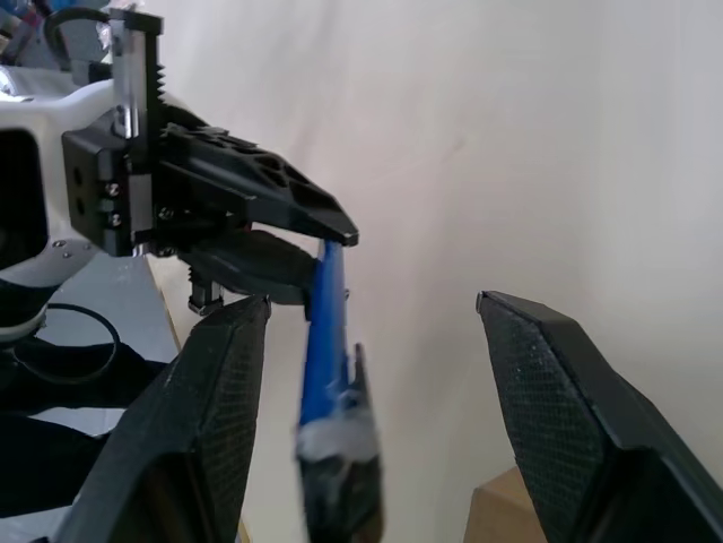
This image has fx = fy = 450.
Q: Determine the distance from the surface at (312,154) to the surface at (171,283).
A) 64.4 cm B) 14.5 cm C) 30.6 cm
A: B
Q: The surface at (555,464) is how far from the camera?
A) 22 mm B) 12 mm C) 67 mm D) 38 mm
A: C
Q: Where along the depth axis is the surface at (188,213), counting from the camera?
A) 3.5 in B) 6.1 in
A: B
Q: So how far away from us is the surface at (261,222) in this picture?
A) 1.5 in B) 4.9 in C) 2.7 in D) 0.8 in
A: B
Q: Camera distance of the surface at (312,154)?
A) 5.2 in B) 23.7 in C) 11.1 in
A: C
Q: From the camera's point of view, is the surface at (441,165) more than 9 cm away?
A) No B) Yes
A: B
